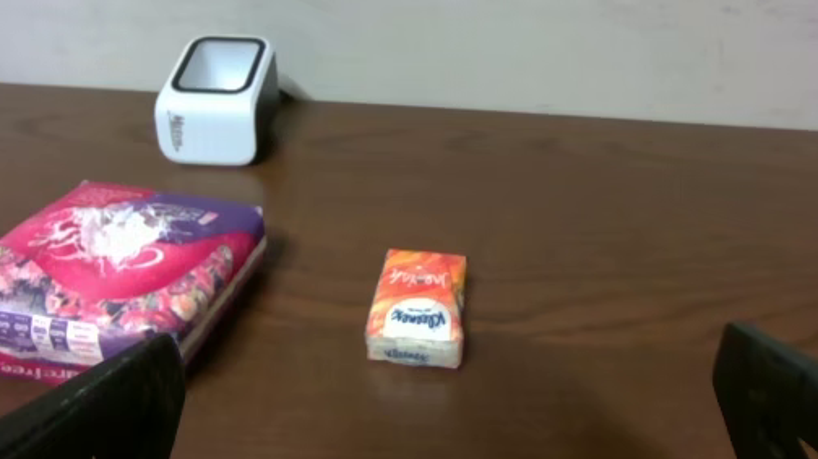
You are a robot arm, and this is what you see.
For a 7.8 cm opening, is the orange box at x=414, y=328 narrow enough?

Yes

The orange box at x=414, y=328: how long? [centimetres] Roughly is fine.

7

